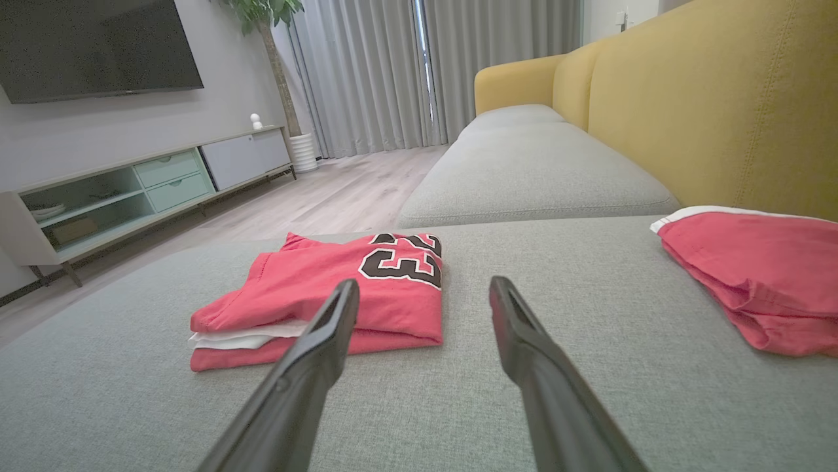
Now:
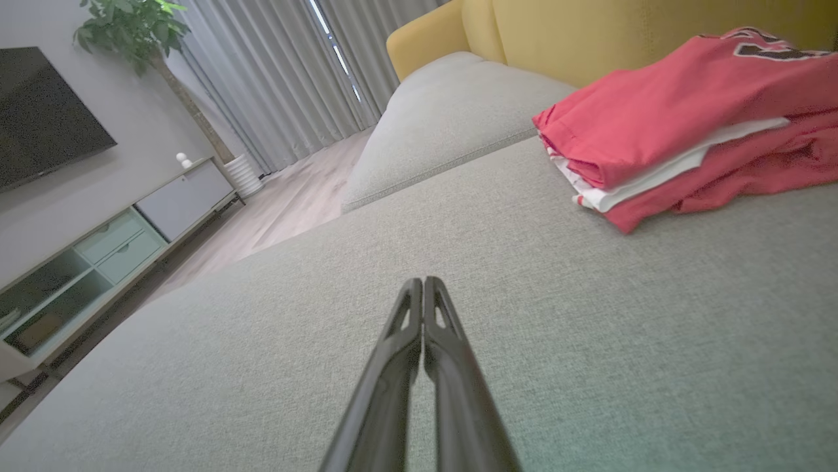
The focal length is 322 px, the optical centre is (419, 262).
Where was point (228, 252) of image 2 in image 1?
[267, 218]
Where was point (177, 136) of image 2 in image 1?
[258, 97]
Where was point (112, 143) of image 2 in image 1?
[200, 85]
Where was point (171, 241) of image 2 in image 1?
[219, 190]
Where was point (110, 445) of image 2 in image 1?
[143, 378]
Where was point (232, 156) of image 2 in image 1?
[299, 131]
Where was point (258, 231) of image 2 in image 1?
[301, 208]
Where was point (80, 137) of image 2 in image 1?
[173, 71]
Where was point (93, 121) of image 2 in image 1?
[191, 61]
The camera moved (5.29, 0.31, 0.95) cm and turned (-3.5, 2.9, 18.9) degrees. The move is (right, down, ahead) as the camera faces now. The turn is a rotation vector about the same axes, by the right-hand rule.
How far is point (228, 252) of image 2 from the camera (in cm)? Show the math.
Match in image 1: (267, 218)
Lens distortion: small
Without the rotation = (267, 218) rotated by (3.5, -2.9, -18.9) degrees = (236, 253)
Shift in x = 236 − 228 = 8 px, too small to triangulate
Depth by eye ≈ 197.0 cm
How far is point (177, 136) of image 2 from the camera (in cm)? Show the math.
Match in image 1: (258, 97)
Lens distortion: small
Without the rotation = (258, 97) rotated by (3.5, -2.9, -18.9) degrees = (181, 135)
Shift in x = 181 − 177 = 4 px, too small to triangulate
Depth by eye ≈ 288.8 cm
